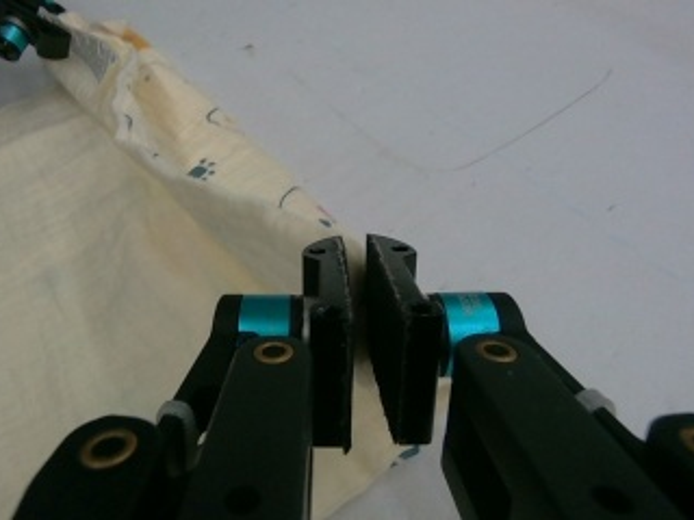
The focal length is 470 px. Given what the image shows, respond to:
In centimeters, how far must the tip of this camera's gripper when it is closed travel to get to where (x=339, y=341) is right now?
3.7

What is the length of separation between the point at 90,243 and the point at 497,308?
7.52 inches

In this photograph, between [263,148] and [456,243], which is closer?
[456,243]

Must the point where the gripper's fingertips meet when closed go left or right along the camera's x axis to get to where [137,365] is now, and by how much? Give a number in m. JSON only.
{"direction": "left", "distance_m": 0.078}

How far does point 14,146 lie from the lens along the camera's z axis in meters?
0.253

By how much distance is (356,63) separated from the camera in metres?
0.281

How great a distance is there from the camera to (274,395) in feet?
0.197

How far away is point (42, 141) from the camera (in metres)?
0.253

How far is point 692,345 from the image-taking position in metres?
0.174

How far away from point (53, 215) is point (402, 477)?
0.650 feet

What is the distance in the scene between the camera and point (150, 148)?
7.84 inches

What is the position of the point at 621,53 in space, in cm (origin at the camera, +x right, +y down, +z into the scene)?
(15.2, -11.6, 27.6)

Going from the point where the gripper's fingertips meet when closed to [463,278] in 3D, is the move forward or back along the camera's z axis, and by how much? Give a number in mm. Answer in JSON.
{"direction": "forward", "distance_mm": 79}

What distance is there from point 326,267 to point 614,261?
5.94 inches

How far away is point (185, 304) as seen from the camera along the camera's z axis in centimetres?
18.8

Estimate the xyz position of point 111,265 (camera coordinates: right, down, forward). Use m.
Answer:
(-0.105, 0.002, 0.201)

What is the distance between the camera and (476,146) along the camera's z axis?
23.6cm

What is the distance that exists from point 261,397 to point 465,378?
0.029 metres

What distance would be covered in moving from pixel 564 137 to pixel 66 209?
0.247 metres

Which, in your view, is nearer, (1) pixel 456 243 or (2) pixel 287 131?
(1) pixel 456 243

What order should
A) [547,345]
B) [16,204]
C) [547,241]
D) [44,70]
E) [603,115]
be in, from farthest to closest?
[44,70] → [603,115] → [16,204] → [547,241] → [547,345]

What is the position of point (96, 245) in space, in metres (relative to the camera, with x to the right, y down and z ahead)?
(-0.115, -0.007, 0.207)

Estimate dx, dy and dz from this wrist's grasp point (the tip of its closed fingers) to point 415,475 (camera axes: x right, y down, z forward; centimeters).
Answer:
(2.2, 6.1, 3.7)

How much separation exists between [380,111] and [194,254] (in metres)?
0.126

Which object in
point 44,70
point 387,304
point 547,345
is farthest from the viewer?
point 44,70

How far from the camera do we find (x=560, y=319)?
0.592ft

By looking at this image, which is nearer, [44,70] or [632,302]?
[632,302]
